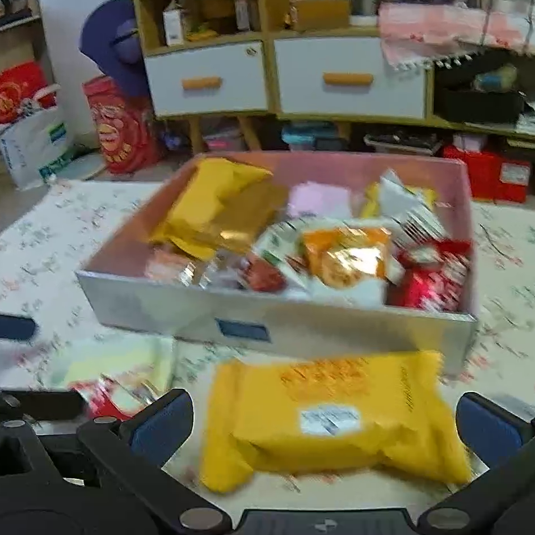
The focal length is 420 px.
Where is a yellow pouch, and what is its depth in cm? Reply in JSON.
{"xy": [332, 421], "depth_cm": 16.2}
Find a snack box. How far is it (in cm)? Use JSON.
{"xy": [281, 324], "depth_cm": 22.3}
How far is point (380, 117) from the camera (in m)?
0.945
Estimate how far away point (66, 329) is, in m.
0.275
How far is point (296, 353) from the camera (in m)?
0.236
